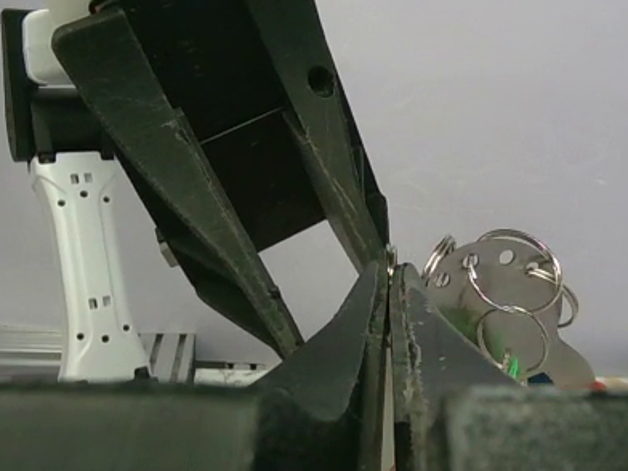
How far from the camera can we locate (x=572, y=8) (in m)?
0.737

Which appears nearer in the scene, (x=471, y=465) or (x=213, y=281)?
(x=471, y=465)

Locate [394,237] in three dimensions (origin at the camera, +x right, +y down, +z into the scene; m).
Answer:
(0.110, 0.003, 0.843)

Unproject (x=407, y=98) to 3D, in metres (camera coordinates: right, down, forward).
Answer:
(0.118, -0.172, 0.770)

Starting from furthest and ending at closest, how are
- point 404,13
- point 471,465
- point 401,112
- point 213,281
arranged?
point 401,112 → point 404,13 → point 213,281 → point 471,465

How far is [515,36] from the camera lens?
0.746 m

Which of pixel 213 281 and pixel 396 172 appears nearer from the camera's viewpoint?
pixel 213 281

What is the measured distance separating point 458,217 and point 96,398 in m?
0.828

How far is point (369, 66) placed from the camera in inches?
29.56

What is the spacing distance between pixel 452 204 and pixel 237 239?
0.682 m

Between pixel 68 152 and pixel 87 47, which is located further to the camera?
pixel 68 152

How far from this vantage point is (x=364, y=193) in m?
0.189

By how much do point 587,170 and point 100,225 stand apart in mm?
624

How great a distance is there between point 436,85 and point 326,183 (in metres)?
0.621

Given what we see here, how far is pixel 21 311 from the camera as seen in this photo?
2.776ft

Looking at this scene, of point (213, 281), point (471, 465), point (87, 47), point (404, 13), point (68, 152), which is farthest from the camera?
point (404, 13)

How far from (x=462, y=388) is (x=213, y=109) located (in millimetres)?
148

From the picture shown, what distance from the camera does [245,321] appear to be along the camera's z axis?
0.708 ft

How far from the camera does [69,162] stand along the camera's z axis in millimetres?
535

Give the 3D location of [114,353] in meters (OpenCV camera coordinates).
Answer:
(-0.157, 0.093, 0.529)

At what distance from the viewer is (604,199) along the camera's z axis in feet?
2.764

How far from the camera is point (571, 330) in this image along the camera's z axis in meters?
0.925

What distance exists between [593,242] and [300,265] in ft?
1.385
